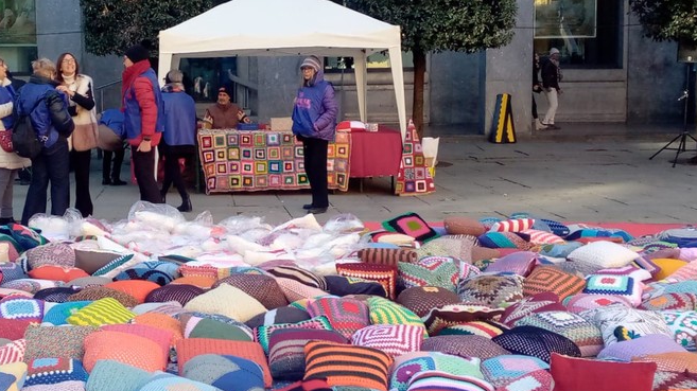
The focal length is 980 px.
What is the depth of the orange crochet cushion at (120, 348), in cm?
393.0
